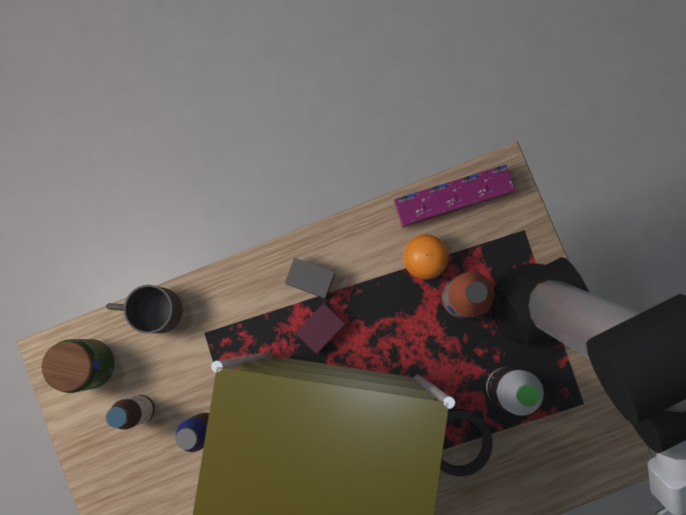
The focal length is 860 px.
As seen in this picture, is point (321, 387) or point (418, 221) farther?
point (418, 221)

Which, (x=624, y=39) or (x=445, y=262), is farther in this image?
(x=624, y=39)

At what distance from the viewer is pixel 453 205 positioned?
136.6 centimetres

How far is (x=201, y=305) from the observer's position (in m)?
1.40

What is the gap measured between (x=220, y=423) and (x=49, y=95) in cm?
168.0

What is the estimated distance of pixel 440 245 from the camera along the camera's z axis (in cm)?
133.9

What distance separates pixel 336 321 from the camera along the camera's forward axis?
1358 mm

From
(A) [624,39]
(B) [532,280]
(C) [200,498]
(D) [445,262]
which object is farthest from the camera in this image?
(A) [624,39]

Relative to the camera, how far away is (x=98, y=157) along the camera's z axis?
2.29m

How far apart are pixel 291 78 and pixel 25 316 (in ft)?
3.08

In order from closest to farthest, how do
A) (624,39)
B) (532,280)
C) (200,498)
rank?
(200,498)
(532,280)
(624,39)

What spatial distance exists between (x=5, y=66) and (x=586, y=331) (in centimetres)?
187.2

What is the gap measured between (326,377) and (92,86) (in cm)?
153.8

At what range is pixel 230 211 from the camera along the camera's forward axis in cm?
226.5

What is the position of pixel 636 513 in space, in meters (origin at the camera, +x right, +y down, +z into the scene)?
(0.742, 0.646, 2.172)

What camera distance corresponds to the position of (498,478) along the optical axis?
136.2cm

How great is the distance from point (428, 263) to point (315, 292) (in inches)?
7.19

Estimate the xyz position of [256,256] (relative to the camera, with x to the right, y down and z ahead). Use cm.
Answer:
(-14.1, -0.2, 140.3)

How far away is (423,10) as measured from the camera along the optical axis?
2301 millimetres

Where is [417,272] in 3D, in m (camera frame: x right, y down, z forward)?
(0.116, 0.023, 1.342)

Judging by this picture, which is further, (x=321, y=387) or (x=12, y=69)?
(x=12, y=69)

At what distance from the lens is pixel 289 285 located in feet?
4.55

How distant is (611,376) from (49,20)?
1.95 m
